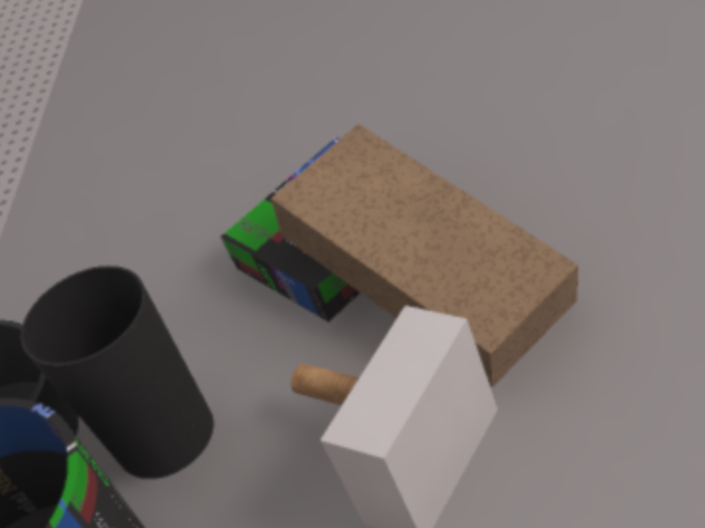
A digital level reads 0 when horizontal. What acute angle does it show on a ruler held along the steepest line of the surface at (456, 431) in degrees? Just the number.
90
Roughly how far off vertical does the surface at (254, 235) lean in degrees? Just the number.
90
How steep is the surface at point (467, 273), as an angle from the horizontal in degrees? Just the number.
14
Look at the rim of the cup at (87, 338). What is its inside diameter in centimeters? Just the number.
6.1
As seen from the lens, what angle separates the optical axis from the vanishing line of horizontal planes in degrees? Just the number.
41
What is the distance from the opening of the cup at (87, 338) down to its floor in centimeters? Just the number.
9.2
